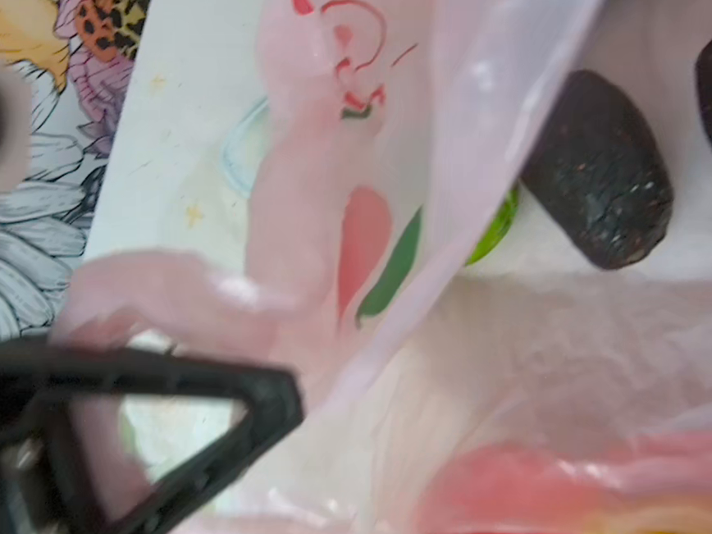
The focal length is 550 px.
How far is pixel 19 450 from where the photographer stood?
123 millimetres

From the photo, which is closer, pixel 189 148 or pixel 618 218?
pixel 618 218

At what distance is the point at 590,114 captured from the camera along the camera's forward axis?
228mm

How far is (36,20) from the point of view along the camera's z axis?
0.515 meters

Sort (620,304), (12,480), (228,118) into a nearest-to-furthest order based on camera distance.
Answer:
(12,480), (620,304), (228,118)

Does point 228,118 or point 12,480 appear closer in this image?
point 12,480

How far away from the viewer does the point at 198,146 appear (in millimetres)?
455

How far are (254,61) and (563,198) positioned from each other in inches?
11.15

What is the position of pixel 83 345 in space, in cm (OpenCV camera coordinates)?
(-7.0, 1.9, 13.7)

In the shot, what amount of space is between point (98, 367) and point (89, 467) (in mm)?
26

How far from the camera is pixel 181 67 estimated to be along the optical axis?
484mm

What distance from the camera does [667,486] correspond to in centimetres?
18.2

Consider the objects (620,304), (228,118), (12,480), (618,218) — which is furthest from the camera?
(228,118)

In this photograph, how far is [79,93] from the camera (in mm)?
560

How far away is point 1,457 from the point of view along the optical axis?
0.395ft

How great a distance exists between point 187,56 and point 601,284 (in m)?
0.381

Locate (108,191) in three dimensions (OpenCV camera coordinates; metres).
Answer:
(-0.239, -0.066, 0.527)

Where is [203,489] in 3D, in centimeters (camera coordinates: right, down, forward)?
(-4.0, 5.5, 13.8)

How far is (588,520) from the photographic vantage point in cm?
18.8

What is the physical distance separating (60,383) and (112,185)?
437 millimetres

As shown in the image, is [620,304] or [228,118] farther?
[228,118]

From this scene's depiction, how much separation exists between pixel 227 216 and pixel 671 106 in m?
0.291

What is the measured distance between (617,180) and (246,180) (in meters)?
0.268
